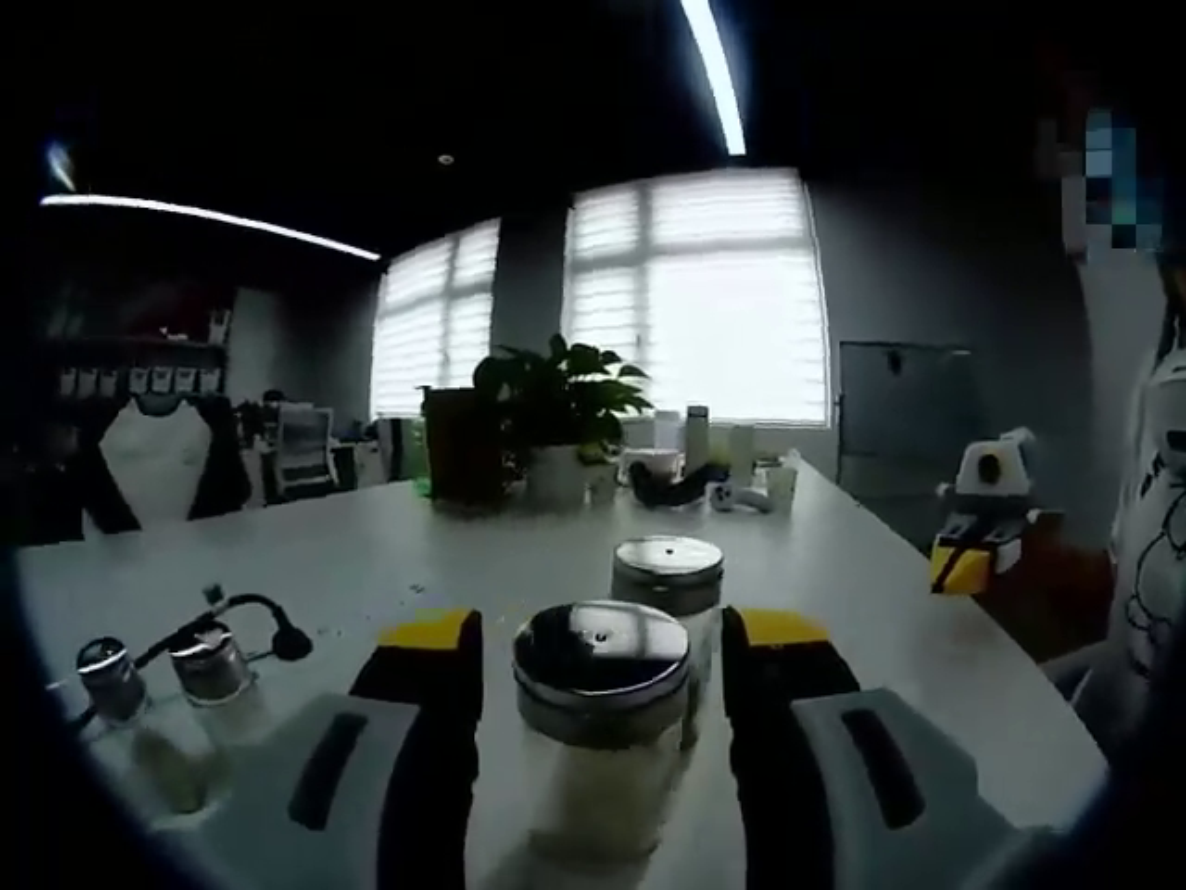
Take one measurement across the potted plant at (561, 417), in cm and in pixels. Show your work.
Real size ≈ 32.4 cm
Edges: (485, 362), (605, 449)
Size in pixels = √((605 - 485)² + (449 - 362)²) = 148 px
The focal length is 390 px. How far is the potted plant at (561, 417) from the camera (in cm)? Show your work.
Distance = focal length × real size / size in pixels = 390 × 32.4 / 148 = 85.4 cm
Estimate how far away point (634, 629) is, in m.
0.111
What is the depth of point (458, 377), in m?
3.119
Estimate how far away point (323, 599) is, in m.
0.307
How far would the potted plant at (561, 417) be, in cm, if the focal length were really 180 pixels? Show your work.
Distance = focal length × real size / size in pixels = 180 × 32.4 / 148 = 39.4 cm
